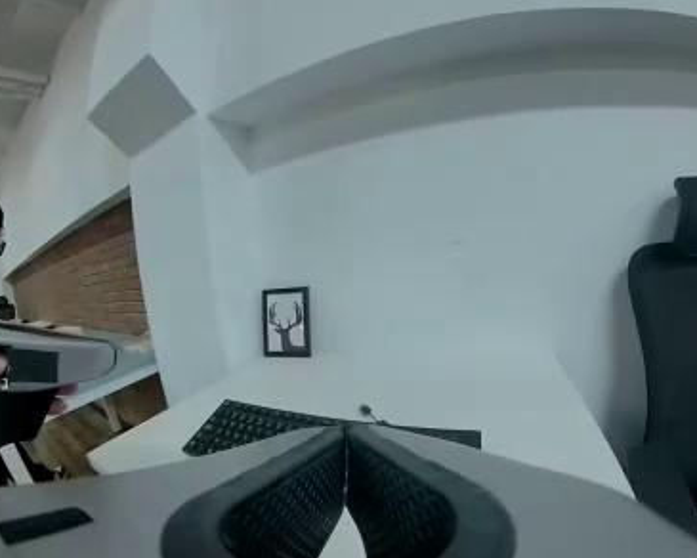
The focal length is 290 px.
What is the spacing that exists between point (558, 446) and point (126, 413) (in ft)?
7.18

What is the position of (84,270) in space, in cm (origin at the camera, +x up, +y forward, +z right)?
(5.8, 143.3, -163.4)

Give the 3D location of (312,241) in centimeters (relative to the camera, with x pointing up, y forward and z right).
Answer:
(10.4, 79.5, -10.1)

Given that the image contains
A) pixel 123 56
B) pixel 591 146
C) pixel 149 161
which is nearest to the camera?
pixel 591 146

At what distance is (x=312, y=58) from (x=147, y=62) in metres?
0.43

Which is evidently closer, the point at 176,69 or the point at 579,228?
the point at 579,228

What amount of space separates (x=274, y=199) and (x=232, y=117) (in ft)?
0.89

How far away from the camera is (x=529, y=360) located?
1.901ft

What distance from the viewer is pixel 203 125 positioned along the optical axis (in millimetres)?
691

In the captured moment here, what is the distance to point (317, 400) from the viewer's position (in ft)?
1.79

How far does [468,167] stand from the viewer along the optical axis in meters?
0.61

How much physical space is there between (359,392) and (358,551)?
33.7 cm

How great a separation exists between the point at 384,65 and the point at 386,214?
36.0cm

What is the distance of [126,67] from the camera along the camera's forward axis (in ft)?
1.84

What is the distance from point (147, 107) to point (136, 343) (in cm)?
90.6

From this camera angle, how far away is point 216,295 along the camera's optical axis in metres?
0.72

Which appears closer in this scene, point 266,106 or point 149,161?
point 266,106

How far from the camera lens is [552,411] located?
0.39 m

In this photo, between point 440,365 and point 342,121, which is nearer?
point 440,365

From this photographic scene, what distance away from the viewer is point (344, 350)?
0.80 metres

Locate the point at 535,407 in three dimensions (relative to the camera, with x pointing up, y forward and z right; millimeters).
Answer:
(-218, 412, 316)

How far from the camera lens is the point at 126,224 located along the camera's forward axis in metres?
1.17

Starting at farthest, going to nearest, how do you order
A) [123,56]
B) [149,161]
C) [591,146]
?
[149,161] → [123,56] → [591,146]
